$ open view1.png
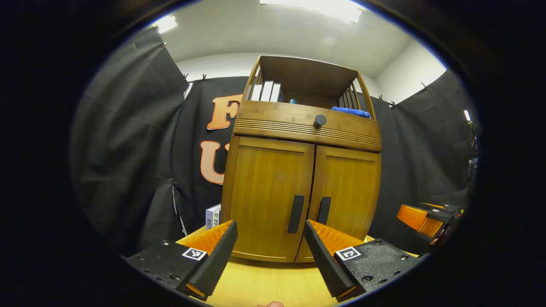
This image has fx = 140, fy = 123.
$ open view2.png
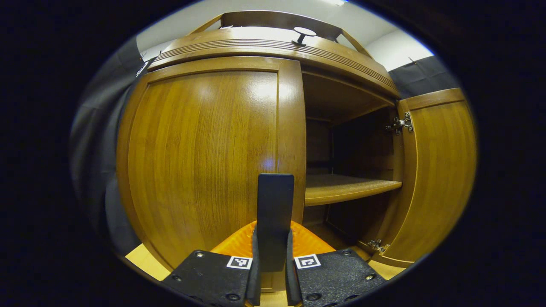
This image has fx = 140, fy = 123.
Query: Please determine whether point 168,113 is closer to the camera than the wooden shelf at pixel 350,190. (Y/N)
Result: Y
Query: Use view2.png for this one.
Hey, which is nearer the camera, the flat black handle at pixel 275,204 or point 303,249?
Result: Point 303,249 is in front.
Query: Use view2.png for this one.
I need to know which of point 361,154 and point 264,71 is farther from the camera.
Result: It would be point 361,154.
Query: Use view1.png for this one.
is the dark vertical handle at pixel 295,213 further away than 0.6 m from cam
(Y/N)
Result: N
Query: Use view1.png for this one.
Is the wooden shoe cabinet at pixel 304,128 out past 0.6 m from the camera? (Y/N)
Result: N
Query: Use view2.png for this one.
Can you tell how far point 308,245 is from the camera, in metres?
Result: It's 0.081 m away.
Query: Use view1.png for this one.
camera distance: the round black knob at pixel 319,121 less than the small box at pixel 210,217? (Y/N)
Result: Y
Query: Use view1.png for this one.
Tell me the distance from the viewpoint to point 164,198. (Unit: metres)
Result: That's 0.683 m.
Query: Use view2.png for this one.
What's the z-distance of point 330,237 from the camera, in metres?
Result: It's 0.404 m away.
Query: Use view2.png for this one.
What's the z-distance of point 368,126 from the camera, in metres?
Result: I'd estimate 0.318 m.
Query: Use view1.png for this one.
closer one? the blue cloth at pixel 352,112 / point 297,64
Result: The blue cloth at pixel 352,112 is nearer.
